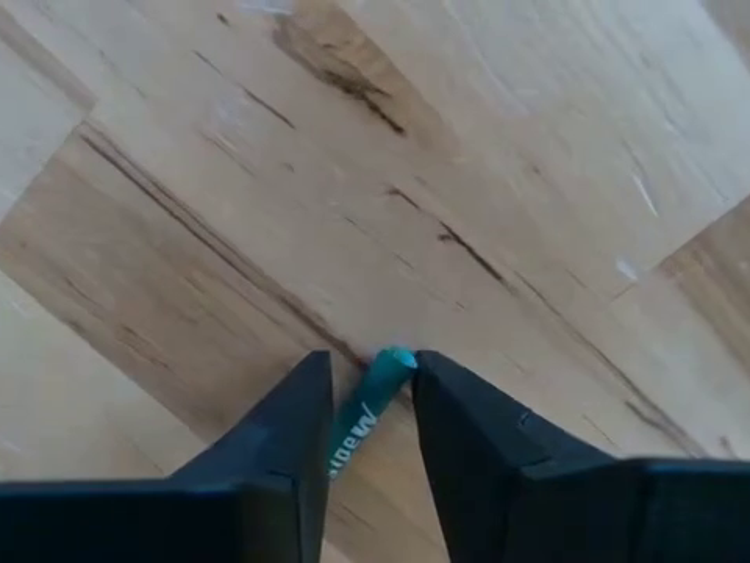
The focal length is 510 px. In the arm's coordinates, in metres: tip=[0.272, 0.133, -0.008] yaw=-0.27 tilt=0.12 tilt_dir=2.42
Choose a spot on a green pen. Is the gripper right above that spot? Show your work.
Green pen: at (352, 435)
Spot straight below the gripper: (370, 371)
Error right in the image ≈ -0.004 m
Error up in the image ≈ -0.012 m
Image right, in the arm's axes = (cos(yaw), sin(yaw)) = (cos(-0.27), sin(-0.27)) = (0.964, -0.267)
Image up, in the arm's axes = (-sin(yaw), cos(yaw)) = (0.267, 0.964)
Move = error right × image right + error up × image up = -0.004 × (0.964, -0.267) + (-0.012) × (0.267, 0.964) = (-0.007, -0.011) m
Target = tip + move = (0.272, 0.133) + (-0.007, -0.011) = (0.265, 0.122) m
Distance to move = √((-0.007)² + (-0.011)²) = 0.013 m
Lined up (within 0.02 m)? 0.013 < 0.02, so yes
